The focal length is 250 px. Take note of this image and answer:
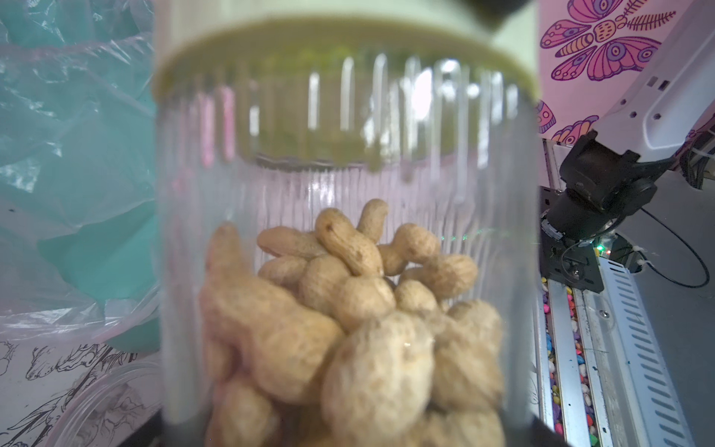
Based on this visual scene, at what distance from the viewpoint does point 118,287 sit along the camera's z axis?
0.187 m

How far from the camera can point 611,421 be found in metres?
0.252

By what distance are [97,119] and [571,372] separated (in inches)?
17.93

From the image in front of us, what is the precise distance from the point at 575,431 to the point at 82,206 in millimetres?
420

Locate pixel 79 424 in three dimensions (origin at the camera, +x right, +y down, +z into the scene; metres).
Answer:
(-0.250, 0.182, 0.236)

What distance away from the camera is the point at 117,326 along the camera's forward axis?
0.190 meters

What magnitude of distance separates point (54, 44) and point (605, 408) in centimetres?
64.0

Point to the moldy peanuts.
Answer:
(348, 309)

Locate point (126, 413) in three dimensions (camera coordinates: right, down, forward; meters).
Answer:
(-0.212, 0.176, 0.242)

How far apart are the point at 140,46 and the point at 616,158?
45.7cm

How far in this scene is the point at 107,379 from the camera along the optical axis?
260mm

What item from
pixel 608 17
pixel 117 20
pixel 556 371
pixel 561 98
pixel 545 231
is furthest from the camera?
pixel 561 98

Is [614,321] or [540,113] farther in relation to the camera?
[540,113]

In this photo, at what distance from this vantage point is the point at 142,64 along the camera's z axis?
0.139m

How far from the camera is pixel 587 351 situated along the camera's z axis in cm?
29.5

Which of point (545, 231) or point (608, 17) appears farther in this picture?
point (608, 17)

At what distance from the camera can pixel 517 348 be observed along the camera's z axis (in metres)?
0.297

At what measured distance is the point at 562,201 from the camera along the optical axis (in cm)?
37.5
